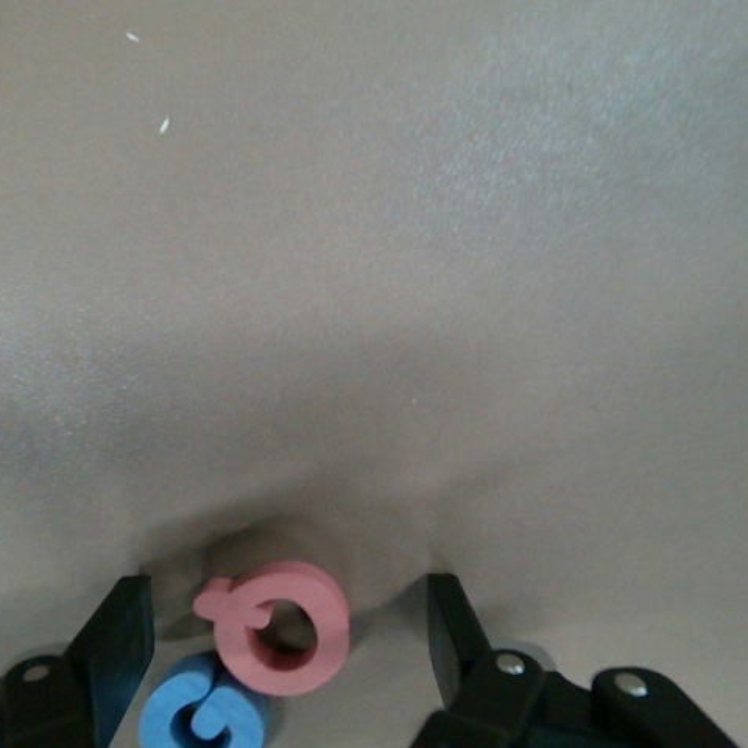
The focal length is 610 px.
the pink letter at (279, 625) alignment move from the gripper's centerline: 0.2cm left; 0.1cm down.
range to the pink letter at (279, 625): 15.1cm.
